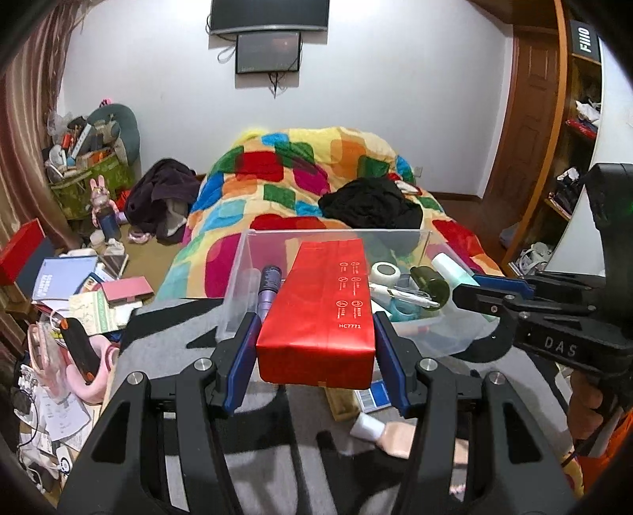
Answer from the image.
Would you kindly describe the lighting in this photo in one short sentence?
The room is evenly and fairly brightly lit, with a bright reflection on the clear plastic bin.

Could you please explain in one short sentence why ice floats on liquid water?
Ice floats because water expands as it freezes, making ice less dense than liquid water.

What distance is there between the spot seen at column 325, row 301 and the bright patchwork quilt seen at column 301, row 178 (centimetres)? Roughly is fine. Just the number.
70

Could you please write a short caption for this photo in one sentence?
A gripper holds a shiny red box above a clear plastic bin in a cluttered bedroom.

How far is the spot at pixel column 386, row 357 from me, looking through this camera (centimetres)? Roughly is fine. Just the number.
8

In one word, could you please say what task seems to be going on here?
Tidying

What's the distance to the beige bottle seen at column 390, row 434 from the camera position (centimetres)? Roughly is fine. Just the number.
14

